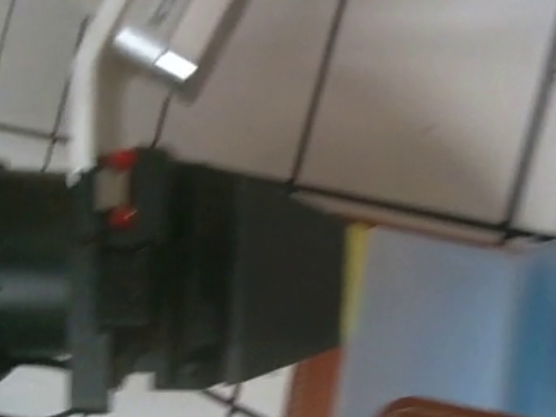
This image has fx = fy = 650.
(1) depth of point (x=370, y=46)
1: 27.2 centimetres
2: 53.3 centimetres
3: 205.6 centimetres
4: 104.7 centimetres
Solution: 1
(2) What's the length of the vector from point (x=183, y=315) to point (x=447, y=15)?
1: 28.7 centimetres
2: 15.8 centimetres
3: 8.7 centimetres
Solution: 2
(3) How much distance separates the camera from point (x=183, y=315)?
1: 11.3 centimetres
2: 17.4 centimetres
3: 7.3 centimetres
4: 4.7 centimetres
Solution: 2
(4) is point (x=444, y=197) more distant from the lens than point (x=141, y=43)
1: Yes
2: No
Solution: 1
